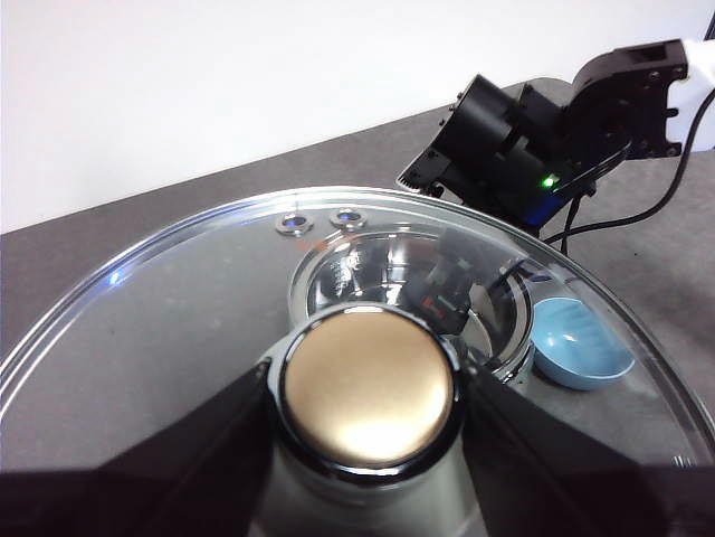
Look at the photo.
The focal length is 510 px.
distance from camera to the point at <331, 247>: 205 mm
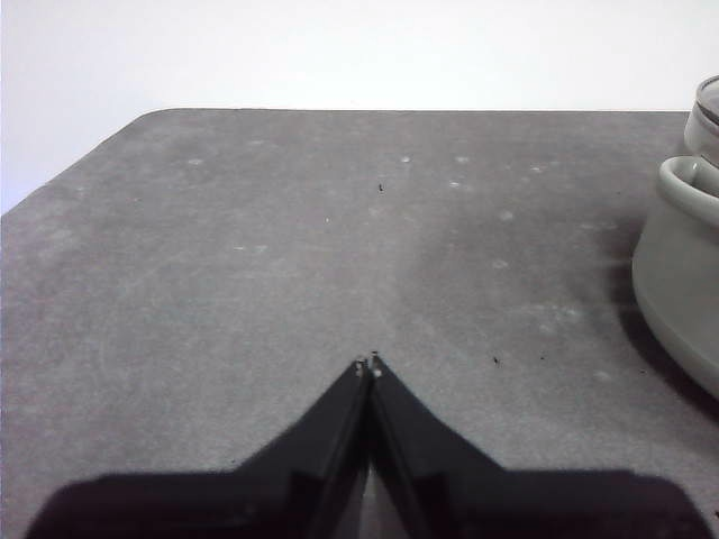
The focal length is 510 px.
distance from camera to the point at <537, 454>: 252 mm
